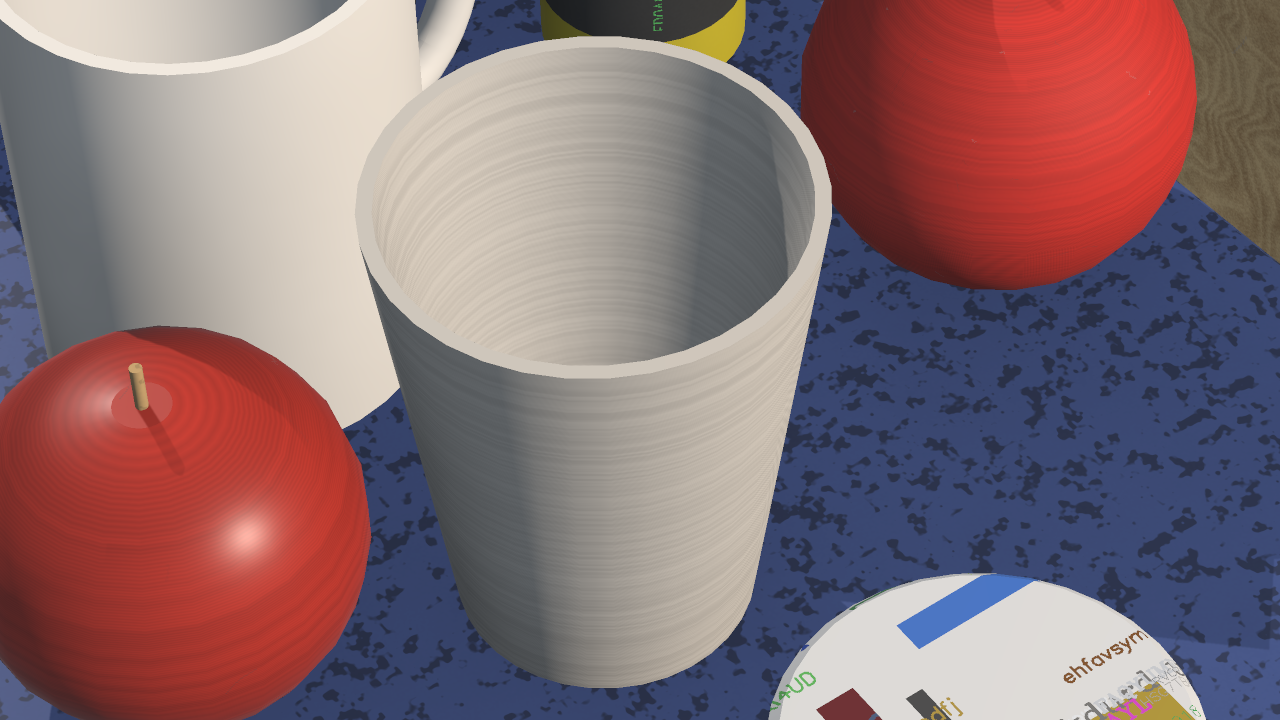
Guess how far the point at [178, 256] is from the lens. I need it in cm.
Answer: 71.8 cm
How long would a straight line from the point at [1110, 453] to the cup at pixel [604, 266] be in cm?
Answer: 11.5 cm
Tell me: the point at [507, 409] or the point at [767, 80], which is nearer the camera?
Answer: the point at [507, 409]
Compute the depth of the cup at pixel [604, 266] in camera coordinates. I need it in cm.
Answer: 72.4 cm
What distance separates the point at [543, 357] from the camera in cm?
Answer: 73.7 cm
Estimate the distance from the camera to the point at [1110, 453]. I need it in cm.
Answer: 76.0 cm
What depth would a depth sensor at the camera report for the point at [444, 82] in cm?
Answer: 68.4 cm
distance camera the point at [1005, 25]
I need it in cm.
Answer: 73.8 cm
